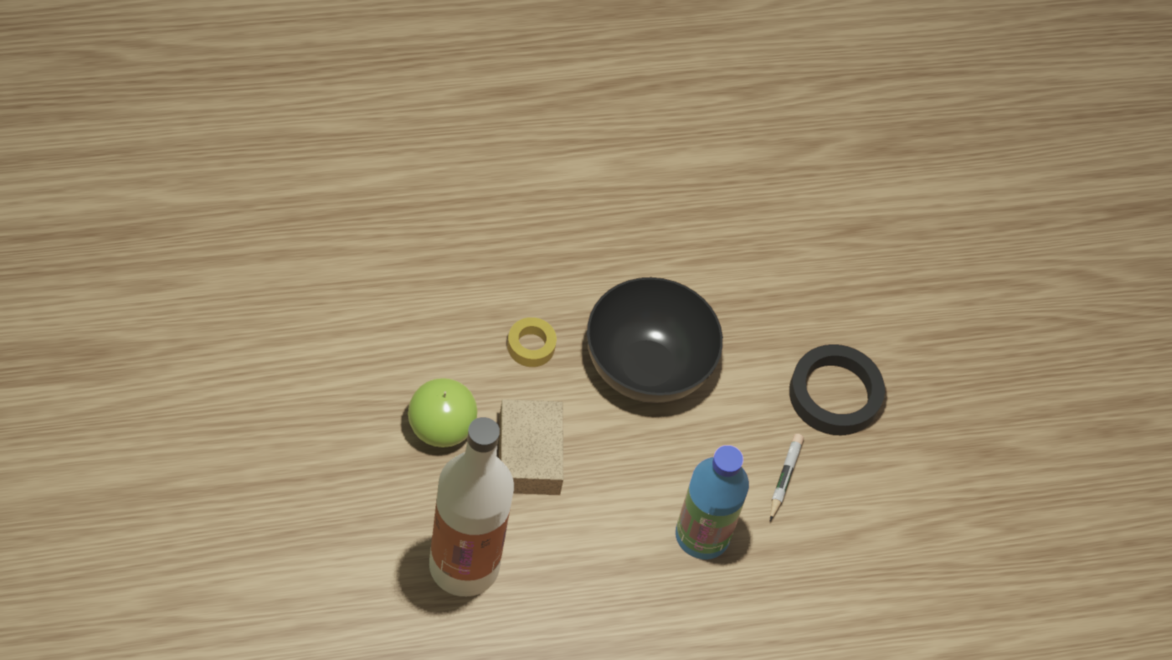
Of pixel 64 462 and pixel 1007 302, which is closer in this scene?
pixel 64 462

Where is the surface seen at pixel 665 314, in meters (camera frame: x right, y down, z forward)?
(0.091, -0.018, 2.665)

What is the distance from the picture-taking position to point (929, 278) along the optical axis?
9.044 ft

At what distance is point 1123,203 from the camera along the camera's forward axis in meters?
2.84

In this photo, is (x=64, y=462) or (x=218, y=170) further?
(x=218, y=170)

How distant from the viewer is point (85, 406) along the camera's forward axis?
255.1cm

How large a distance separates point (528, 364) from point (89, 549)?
1.726 ft

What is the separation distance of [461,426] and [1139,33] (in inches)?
42.32

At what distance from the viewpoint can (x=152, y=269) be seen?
2649 mm

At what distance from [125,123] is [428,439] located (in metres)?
0.56

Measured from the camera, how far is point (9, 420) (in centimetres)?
253.2

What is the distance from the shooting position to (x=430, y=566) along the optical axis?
248.4cm

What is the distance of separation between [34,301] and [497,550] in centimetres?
61.7

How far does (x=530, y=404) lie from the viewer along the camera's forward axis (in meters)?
2.57

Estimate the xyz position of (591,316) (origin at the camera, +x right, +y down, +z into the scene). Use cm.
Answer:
(0.6, -1.5, 260.2)

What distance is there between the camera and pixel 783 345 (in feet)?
8.81
